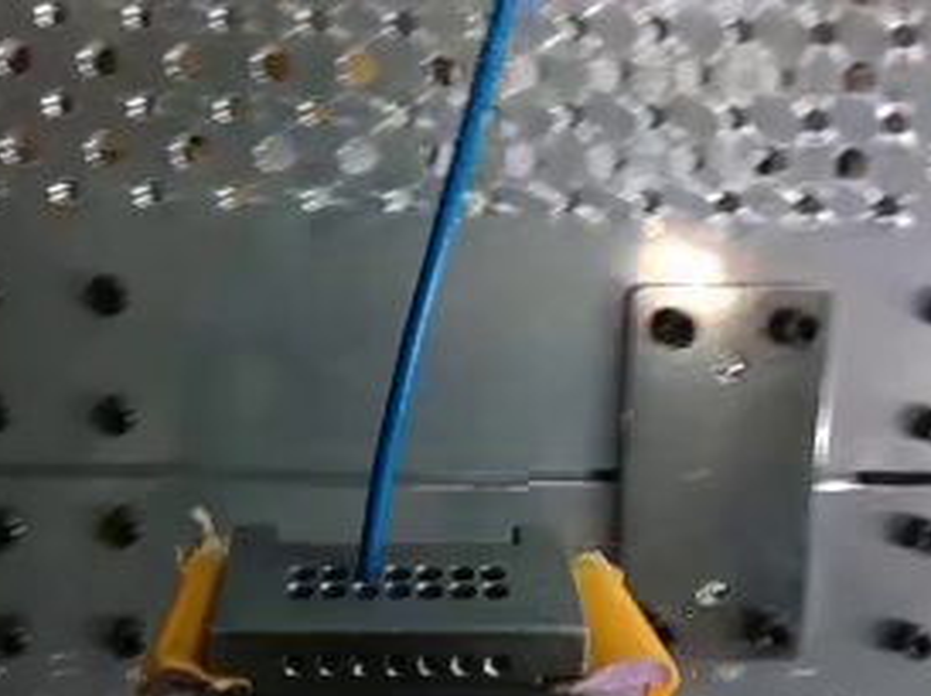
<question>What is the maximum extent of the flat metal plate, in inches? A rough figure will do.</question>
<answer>It measures roughly 4 inches.</answer>
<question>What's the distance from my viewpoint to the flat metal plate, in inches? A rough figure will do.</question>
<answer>Approximately 10 inches.</answer>
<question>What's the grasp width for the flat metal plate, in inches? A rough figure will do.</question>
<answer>roughly 2 inches</answer>
